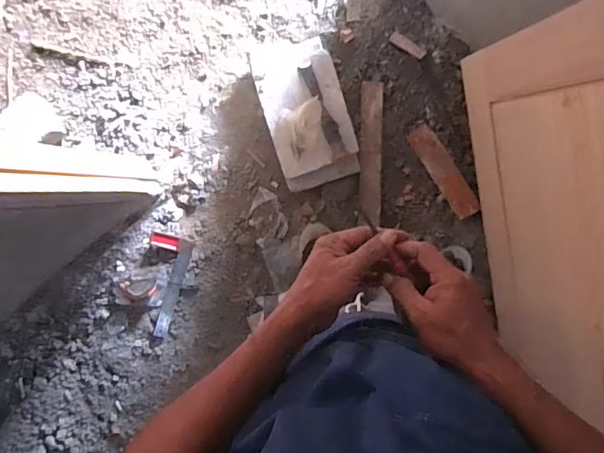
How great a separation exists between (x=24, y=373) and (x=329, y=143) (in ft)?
3.725

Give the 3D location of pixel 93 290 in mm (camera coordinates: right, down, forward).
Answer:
(-599, 185, 1325)

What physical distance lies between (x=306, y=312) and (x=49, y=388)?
1.282m

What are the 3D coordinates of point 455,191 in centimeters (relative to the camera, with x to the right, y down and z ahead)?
(42.2, -9.7, 131.4)

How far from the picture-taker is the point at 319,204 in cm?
134.5

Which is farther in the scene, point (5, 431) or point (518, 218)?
point (5, 431)

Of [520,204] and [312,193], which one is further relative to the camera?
[312,193]

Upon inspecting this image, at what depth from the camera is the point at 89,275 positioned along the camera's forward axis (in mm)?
1299

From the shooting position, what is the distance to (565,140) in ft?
2.767

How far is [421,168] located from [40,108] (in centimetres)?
109.9

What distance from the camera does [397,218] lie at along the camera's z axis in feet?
4.462

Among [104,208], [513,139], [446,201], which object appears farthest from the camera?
[446,201]

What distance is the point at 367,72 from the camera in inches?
50.99

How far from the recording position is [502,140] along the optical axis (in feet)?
3.508

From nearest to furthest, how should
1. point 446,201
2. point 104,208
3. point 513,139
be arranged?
point 513,139
point 104,208
point 446,201

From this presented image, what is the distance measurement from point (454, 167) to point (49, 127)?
113.7 centimetres

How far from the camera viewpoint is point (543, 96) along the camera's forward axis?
0.872 metres

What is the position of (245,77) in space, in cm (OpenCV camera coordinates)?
(-15.9, -41.4, 130.0)

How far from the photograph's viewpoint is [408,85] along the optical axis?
1297mm

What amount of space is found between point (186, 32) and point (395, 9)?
56.9cm

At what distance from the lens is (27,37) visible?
4.304 ft

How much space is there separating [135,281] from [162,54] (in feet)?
2.101

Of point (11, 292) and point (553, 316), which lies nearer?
point (553, 316)
